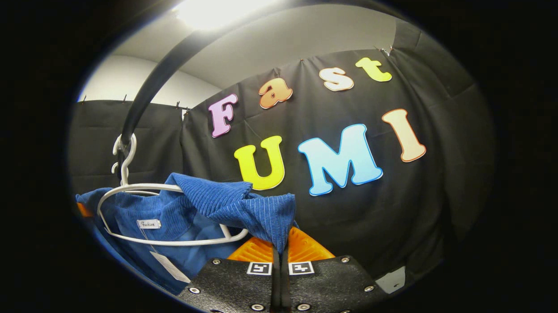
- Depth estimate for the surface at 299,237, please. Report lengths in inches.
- Roughly 4.2 in.
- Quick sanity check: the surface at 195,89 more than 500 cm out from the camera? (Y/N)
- N.
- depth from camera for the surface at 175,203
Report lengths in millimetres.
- Roughly 130 mm.
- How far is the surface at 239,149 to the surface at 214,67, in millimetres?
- Roughly 2117 mm.
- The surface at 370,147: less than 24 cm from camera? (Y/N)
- N.
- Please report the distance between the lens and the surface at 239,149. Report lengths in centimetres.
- Roughly 85.1 cm.
